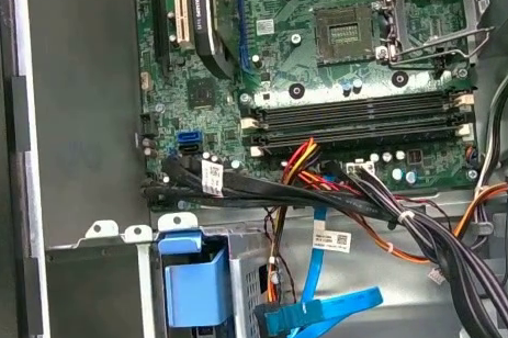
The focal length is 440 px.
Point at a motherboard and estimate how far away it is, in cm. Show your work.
Location: (275, 47)
Endpoints: (140, 70), (473, 70)
Span in the image = 473 - 140 = 333 px
Actual span ≈ 24.6 cm
Depth = focal length · actual span / span in the image = 440 · 24.6 / 333 = 32.5 cm
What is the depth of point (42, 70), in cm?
20.5
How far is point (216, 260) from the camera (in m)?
0.18
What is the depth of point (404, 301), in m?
0.33
